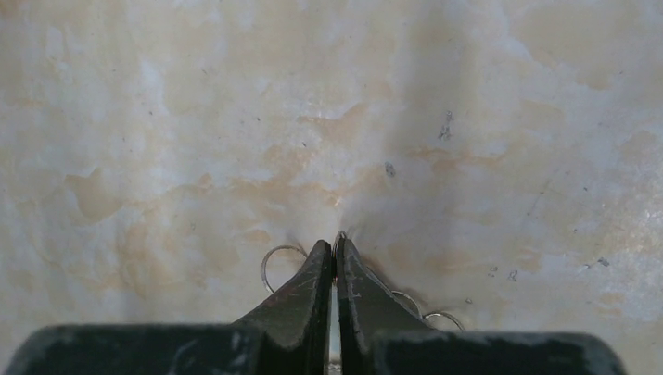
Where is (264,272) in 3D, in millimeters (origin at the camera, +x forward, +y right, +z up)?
(184, -30, -39)

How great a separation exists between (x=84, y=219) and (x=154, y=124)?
0.080m

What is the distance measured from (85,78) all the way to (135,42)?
0.040 metres

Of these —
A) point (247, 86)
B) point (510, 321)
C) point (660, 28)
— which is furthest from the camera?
point (247, 86)

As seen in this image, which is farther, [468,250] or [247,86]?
[247,86]

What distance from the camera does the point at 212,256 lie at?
19.4 cm

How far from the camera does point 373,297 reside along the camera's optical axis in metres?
0.090

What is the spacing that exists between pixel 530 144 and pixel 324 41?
0.272ft

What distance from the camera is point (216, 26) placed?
16.9cm

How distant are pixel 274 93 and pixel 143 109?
0.073 m

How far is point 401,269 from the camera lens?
157 millimetres

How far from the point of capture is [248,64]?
16.6cm

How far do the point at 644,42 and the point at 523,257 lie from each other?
7.5 cm

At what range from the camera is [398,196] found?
15.1 cm

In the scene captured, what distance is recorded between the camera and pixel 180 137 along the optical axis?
0.617 ft

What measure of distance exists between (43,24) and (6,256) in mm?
153

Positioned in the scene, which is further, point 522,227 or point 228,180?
point 228,180

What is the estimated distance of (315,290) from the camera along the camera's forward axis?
0.094 metres

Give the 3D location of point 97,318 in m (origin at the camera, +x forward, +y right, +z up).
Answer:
(0.240, -0.139, -0.078)

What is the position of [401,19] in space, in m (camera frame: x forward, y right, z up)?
(0.139, 0.024, 0.058)

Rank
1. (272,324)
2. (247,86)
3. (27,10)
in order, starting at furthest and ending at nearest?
(27,10) → (247,86) → (272,324)

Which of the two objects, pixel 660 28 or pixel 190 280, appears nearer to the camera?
pixel 660 28

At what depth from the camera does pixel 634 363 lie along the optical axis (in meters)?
0.129
